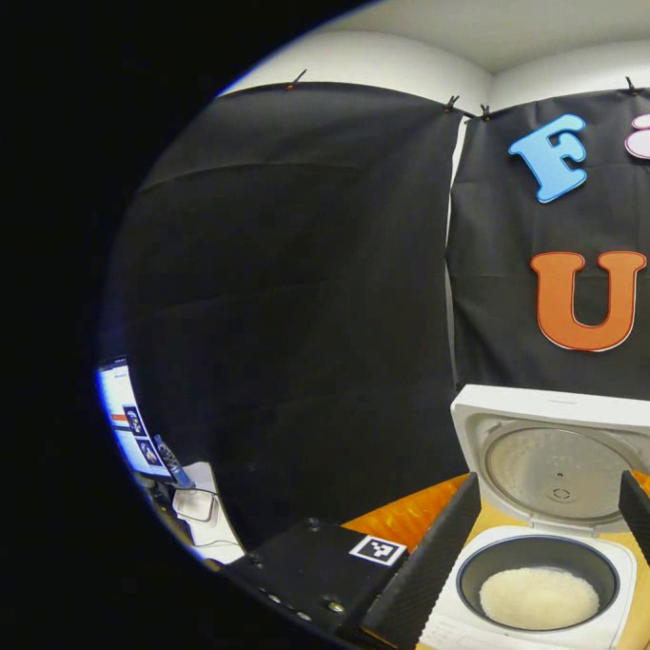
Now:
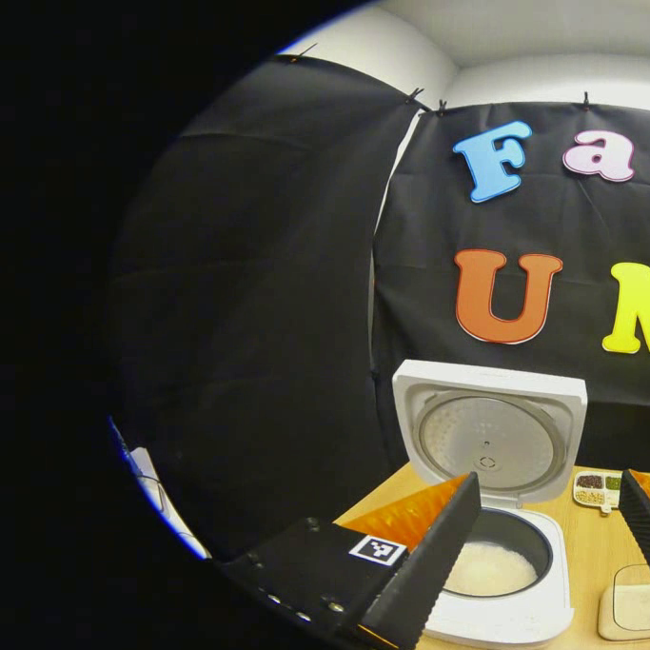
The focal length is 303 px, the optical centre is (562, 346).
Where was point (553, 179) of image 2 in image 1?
[621, 169]
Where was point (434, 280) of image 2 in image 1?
[512, 288]
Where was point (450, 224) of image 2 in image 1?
[521, 228]
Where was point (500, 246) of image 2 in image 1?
[576, 246]
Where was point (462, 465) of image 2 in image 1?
[534, 496]
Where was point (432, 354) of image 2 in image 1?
[517, 366]
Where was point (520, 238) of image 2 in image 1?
[596, 236]
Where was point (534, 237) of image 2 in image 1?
[612, 233]
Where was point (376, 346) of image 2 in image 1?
[459, 360]
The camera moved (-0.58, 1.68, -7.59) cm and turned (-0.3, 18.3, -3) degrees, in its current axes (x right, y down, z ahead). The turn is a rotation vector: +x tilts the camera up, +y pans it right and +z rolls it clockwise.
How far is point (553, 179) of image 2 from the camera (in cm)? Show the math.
Match in image 1: (621, 169)
Lens distortion: too large to triangulate
Depth by eye ~ 80.7 cm
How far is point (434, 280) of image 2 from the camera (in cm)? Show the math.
Match in image 1: (512, 288)
Lens distortion: too large to triangulate
Depth by eye ~ 84.8 cm
